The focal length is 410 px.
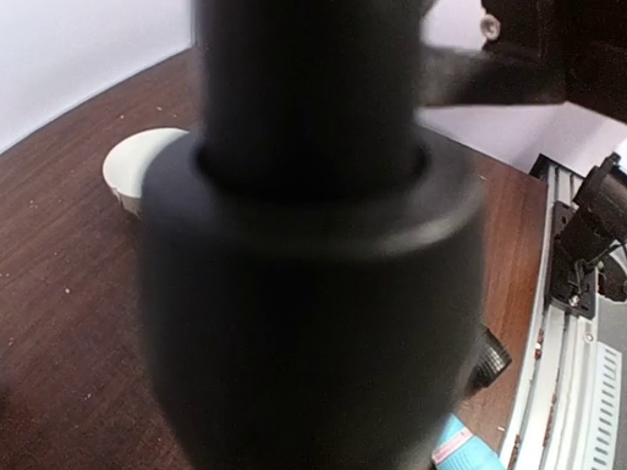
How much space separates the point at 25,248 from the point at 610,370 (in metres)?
0.650

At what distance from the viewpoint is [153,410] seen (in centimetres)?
28.8

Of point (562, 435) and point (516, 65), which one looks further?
point (562, 435)

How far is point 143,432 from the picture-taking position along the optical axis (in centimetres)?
27.5

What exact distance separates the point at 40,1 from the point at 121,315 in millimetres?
477

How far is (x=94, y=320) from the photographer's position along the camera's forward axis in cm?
33.3

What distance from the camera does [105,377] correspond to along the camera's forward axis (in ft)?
0.980

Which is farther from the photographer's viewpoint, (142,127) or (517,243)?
(142,127)

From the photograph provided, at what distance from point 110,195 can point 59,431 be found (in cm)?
27.4

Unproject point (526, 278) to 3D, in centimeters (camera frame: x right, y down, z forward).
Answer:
(24.6, 5.2, 43.2)

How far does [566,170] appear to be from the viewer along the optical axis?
612 mm

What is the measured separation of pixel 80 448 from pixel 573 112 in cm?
75.8

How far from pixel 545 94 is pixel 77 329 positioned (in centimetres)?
37.8

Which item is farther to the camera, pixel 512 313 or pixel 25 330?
pixel 512 313

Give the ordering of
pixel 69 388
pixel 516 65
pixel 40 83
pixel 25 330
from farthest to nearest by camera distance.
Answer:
pixel 40 83 → pixel 25 330 → pixel 69 388 → pixel 516 65

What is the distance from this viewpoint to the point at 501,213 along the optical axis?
507 mm

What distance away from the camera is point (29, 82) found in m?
0.490

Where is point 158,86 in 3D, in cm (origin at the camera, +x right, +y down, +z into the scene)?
(-26.0, -24.9, 62.5)

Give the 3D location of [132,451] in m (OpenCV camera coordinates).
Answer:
(-0.136, 0.165, 0.263)

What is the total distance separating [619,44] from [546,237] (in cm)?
48.4

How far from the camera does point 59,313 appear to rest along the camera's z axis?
33.0 centimetres

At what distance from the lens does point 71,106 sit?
1.849ft

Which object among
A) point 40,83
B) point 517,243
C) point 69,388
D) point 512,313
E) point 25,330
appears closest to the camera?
point 69,388
